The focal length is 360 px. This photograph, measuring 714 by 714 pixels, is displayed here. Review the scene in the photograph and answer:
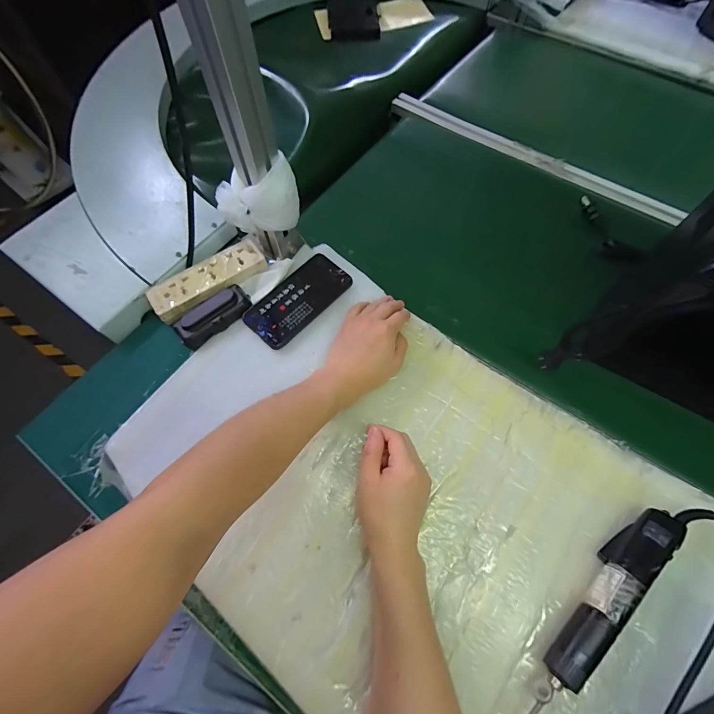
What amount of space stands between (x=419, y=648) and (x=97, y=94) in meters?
1.034

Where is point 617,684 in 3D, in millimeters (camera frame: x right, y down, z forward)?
(251, 315, 347)

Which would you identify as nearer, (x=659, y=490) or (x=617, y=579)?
(x=617, y=579)

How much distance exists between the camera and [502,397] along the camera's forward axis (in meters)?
0.466

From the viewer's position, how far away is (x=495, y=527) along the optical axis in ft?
1.329

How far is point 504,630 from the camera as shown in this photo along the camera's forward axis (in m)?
0.365

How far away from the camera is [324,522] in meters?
0.407

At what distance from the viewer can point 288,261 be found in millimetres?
550

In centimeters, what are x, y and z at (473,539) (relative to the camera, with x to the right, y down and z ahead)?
(12.9, 20.2, 40.1)

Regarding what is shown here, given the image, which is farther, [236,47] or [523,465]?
[523,465]

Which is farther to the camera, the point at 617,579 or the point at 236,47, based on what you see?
the point at 617,579

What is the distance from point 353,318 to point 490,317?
236mm

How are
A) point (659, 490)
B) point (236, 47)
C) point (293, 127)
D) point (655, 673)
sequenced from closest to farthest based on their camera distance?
point (236, 47), point (655, 673), point (659, 490), point (293, 127)

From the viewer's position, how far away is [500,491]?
42.2cm

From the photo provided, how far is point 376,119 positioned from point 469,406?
64.8 centimetres

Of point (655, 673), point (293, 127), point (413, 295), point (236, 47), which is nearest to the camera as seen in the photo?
point (236, 47)

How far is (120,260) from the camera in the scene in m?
0.525

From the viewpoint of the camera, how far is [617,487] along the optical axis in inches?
16.65

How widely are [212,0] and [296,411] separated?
342 millimetres

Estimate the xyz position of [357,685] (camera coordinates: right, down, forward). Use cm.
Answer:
(0.0, 31.7, 34.9)

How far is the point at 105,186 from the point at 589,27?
114.1cm

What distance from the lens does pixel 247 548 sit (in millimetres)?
395

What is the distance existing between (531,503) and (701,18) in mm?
1237
